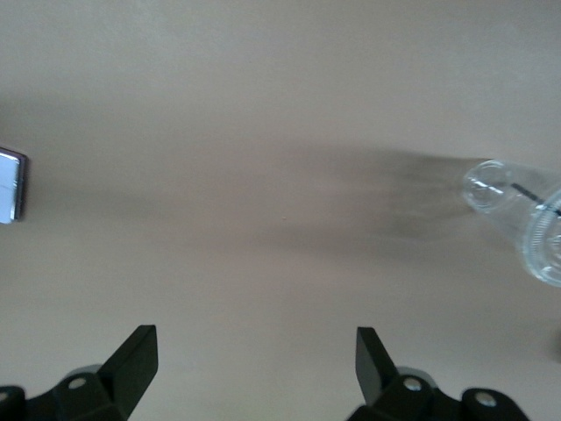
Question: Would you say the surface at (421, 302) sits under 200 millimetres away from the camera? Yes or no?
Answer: No.

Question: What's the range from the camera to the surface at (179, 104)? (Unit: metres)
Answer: Approx. 0.367 metres.

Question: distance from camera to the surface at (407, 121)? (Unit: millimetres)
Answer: Approx. 375 millimetres.

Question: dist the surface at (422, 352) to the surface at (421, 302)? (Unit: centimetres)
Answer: Approx. 8.6 centimetres.

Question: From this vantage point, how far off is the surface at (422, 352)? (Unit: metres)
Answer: Approx. 0.484 metres.

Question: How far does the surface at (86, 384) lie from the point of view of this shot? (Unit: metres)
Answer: Approx. 0.106 metres.

